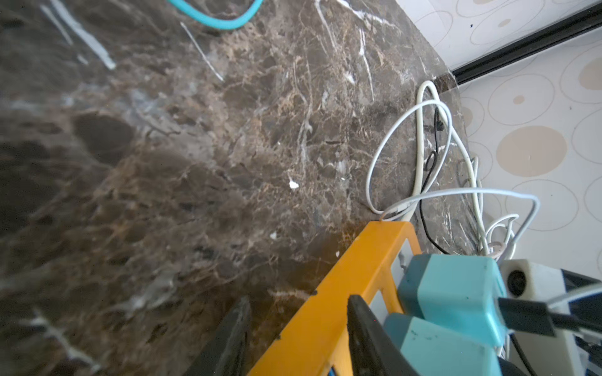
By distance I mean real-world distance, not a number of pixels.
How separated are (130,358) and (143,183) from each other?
0.057 meters

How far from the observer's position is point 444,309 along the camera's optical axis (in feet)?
0.370

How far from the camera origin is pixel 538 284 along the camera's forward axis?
14.3 cm

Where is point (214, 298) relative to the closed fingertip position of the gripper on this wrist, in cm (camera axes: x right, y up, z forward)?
(-3.5, 0.6, -0.3)

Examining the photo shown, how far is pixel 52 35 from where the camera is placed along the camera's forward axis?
69 millimetres

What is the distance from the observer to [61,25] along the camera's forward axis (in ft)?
0.232

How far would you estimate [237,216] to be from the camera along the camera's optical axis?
0.103m

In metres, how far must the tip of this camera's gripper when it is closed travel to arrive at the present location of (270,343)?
0.028

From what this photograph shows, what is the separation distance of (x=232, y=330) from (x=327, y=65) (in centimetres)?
17.2

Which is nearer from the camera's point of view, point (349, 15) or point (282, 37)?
point (282, 37)

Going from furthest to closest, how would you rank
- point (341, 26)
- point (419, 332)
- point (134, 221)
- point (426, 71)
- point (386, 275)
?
1. point (426, 71)
2. point (341, 26)
3. point (386, 275)
4. point (419, 332)
5. point (134, 221)

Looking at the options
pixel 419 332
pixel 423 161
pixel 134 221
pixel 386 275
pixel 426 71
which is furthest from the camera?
pixel 426 71

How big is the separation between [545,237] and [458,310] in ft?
1.852

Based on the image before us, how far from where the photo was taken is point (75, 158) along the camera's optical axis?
69 mm

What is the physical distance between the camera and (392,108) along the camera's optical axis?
0.238m

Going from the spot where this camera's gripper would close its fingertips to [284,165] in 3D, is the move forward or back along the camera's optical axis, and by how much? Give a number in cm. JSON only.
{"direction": "forward", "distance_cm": 3.1}

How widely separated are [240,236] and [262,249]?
1.4 centimetres

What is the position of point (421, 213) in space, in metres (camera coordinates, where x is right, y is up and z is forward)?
(0.145, -0.028, 0.248)

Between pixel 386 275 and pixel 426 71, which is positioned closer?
pixel 386 275

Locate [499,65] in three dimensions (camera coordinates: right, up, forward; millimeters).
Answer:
(465, 265, 484)

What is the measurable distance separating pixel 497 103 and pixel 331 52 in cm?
56.4

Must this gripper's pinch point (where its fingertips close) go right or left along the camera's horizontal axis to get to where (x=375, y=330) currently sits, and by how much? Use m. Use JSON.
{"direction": "right", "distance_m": 0.027}

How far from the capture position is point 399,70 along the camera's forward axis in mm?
266

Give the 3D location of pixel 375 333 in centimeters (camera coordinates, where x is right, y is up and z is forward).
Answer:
(2.6, -4.5, 7.0)

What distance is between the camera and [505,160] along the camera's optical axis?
49.3 cm

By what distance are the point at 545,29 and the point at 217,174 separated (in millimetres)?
695

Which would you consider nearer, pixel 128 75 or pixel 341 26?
pixel 128 75
